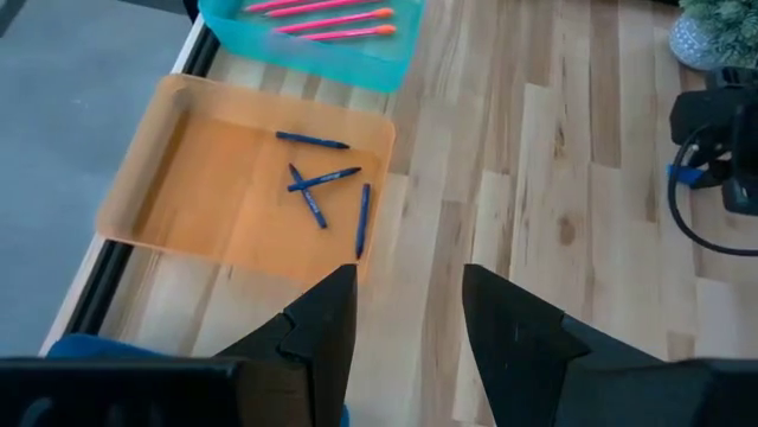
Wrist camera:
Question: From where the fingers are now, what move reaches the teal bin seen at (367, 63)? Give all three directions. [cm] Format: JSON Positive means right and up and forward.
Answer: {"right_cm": -2.8, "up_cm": 7.2, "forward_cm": 39.2}

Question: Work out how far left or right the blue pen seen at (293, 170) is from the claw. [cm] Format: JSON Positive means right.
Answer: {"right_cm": -11.4}

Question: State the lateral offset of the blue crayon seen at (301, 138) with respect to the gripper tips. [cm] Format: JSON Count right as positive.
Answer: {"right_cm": -10.7}

